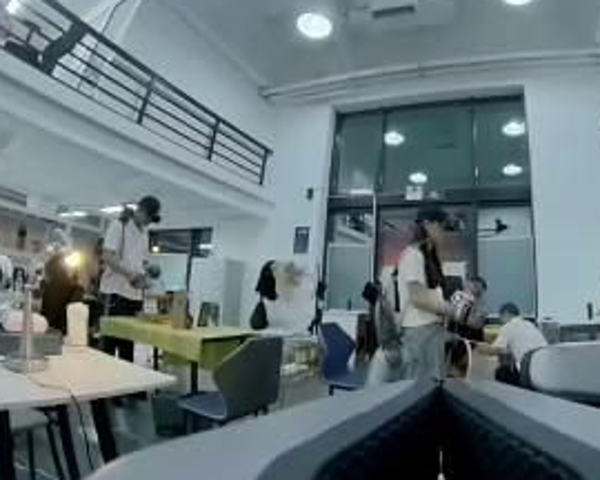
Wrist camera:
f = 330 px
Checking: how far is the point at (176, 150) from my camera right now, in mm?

4520 millimetres.

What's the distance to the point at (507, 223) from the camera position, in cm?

430 centimetres.

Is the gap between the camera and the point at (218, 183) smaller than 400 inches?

Yes.

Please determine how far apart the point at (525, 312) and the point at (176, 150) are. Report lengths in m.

5.23 metres.

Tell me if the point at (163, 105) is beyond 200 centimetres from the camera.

Yes.

